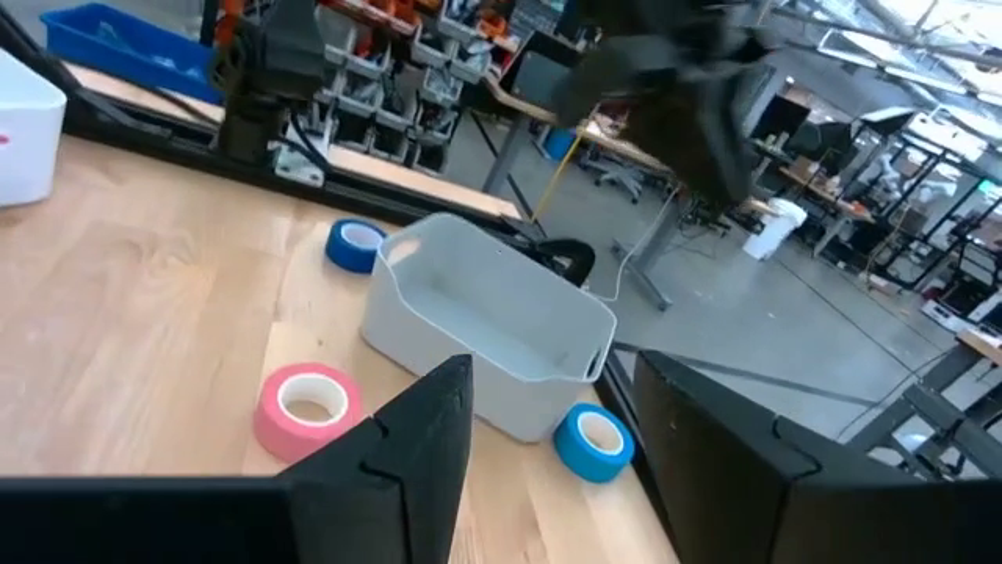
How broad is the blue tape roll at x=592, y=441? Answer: 2.2 inches.
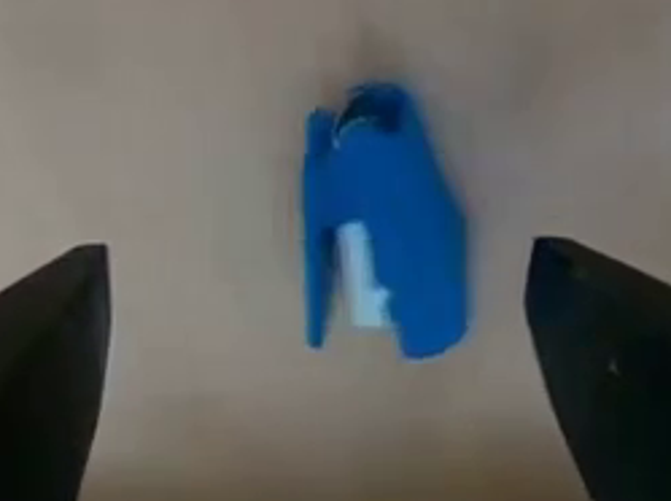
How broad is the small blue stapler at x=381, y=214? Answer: 0.9 inches.
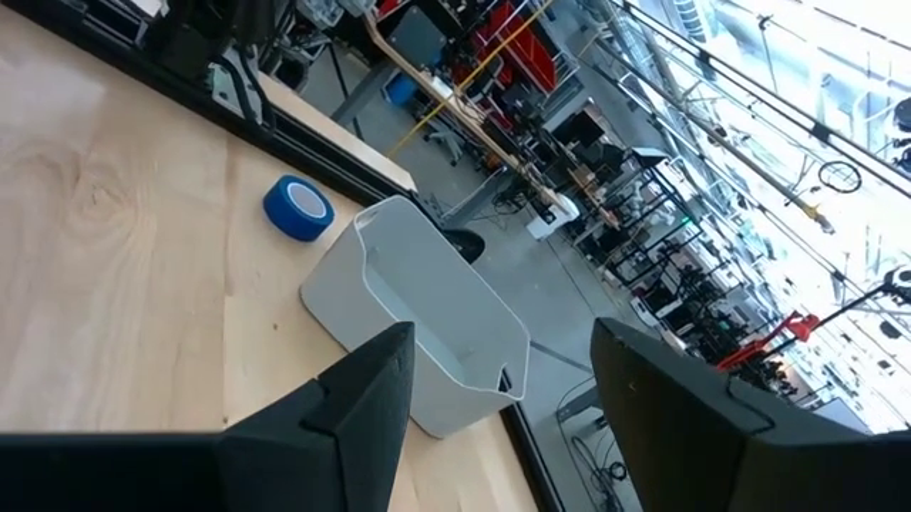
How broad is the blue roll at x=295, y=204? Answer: 2.3 inches.
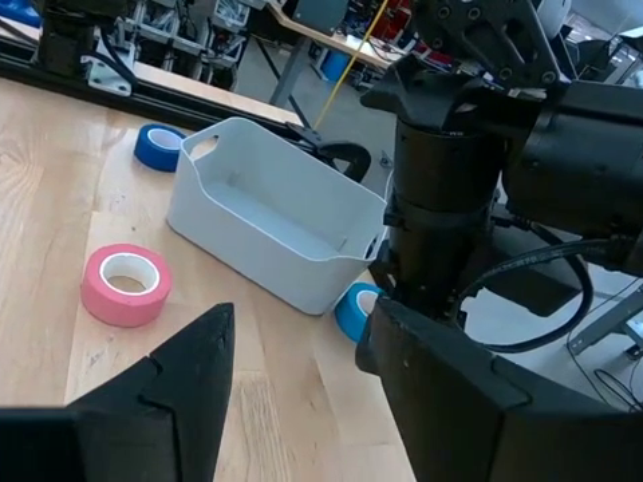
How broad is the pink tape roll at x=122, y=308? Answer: 2.3 inches.
